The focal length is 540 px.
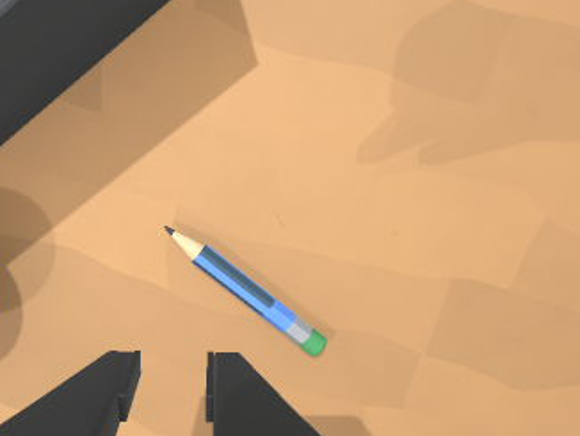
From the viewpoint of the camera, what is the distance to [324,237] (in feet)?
0.827

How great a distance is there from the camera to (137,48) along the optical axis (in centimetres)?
23.4

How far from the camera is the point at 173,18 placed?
0.234 meters

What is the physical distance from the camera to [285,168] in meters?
0.246

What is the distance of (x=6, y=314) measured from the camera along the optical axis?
0.242m

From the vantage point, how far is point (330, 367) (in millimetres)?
261

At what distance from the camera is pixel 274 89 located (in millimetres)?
242

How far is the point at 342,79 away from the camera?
0.244m

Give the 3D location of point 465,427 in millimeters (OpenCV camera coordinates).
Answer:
(87, 105, 271)

